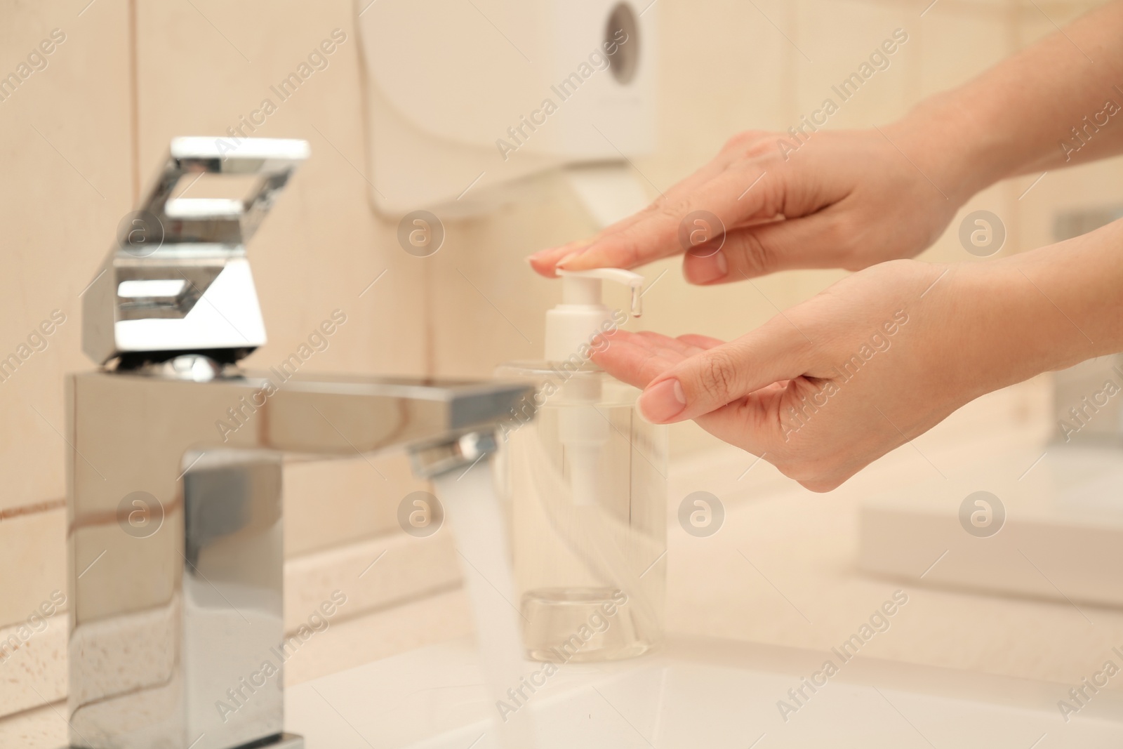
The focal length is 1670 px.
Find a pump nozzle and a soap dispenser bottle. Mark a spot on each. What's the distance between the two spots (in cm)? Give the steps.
Pump nozzle: at (585, 309), depth: about 67.2 cm
Soap dispenser bottle: at (584, 491), depth: about 70.2 cm
Offset in the image plane: about 7.5 cm
Depth offset = 70.2 - 67.2 = 3.0 cm
Straight-line distance = sqrt(offset in the image plane^2 + depth offset^2) = sqrt(7.5^2 + 3.0^2) = 8.1 cm
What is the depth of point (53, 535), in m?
0.73
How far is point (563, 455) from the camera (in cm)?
70.5
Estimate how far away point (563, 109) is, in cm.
84.7
